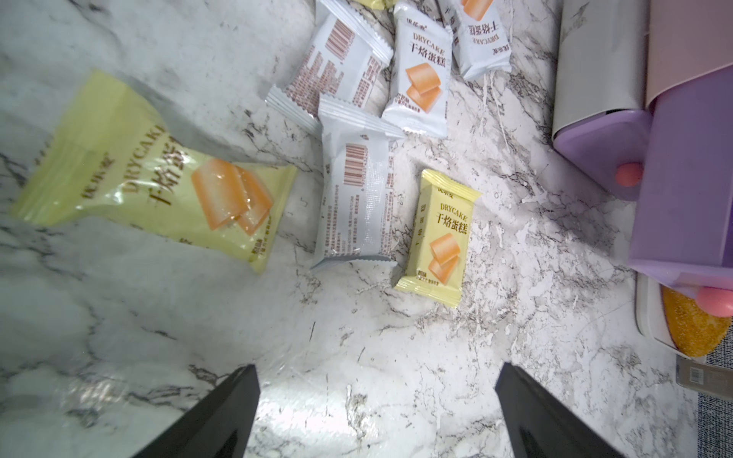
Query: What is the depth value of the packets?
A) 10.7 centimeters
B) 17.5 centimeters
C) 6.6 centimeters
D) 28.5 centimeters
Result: B
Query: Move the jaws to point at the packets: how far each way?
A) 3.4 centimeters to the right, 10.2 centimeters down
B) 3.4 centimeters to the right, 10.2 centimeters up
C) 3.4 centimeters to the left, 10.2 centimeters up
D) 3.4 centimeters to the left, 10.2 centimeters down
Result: B
